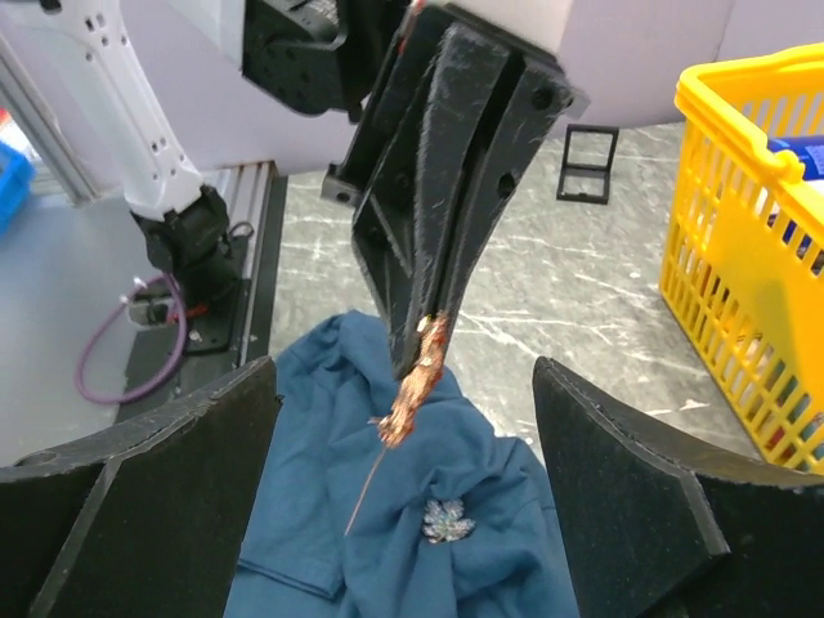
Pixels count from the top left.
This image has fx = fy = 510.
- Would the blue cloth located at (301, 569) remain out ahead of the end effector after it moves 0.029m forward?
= No.
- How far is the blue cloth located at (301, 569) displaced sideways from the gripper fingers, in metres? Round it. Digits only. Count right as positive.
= -0.09
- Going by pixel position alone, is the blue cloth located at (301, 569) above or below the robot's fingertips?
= Below.
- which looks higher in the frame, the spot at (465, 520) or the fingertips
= The fingertips.
